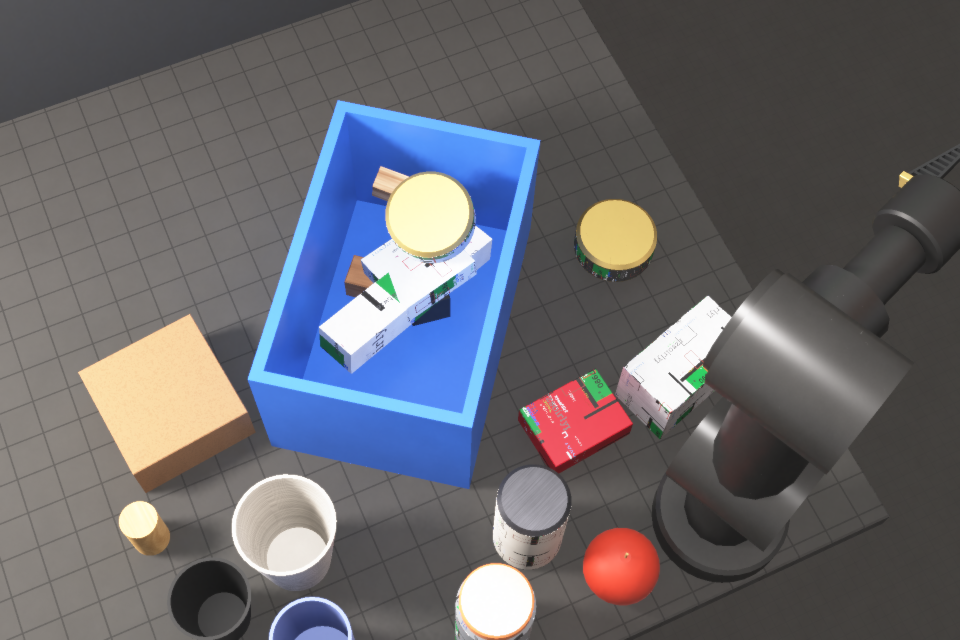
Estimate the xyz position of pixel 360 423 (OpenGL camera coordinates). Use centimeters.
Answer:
(-10.7, -9.3, -117.5)

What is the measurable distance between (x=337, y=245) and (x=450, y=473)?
276 mm

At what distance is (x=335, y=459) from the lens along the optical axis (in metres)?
1.285

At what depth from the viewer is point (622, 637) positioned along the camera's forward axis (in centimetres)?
121.8

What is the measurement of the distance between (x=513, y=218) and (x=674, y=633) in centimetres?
88.3

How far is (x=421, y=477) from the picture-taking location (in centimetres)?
127.6

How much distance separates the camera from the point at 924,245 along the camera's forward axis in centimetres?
104.8

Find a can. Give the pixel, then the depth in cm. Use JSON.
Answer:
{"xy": [531, 516], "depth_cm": 114.0}

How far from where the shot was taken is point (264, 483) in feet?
3.799

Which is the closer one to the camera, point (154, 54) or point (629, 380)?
point (629, 380)

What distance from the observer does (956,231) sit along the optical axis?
3.427ft

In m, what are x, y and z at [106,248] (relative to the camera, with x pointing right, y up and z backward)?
(-0.395, 0.076, -1.381)

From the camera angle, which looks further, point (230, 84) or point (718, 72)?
point (718, 72)

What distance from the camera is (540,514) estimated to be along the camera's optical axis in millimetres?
1141

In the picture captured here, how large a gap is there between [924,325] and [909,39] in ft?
1.850

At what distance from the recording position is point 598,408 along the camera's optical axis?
1.284 meters

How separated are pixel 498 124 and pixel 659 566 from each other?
1.746 ft

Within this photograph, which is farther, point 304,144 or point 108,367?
point 304,144
